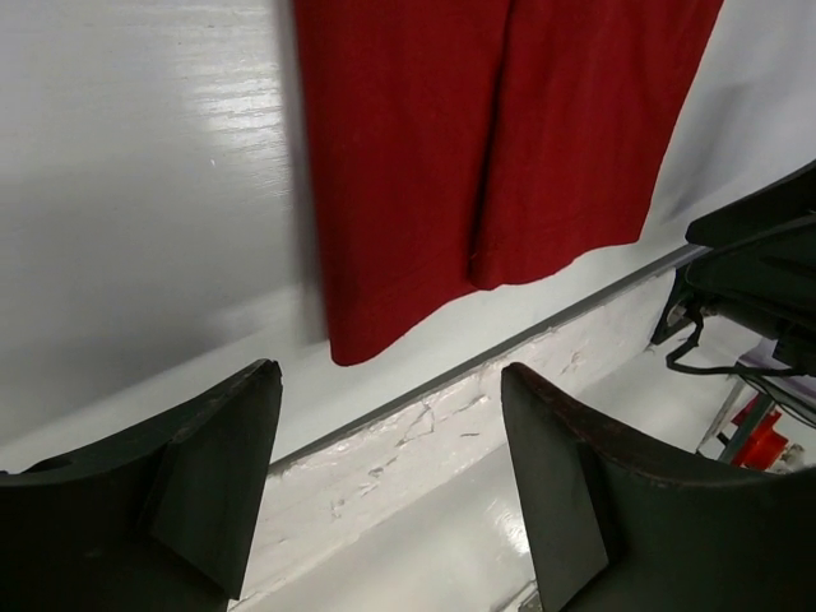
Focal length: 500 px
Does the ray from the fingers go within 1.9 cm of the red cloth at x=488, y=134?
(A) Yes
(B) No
B
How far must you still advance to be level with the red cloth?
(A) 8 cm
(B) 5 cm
A
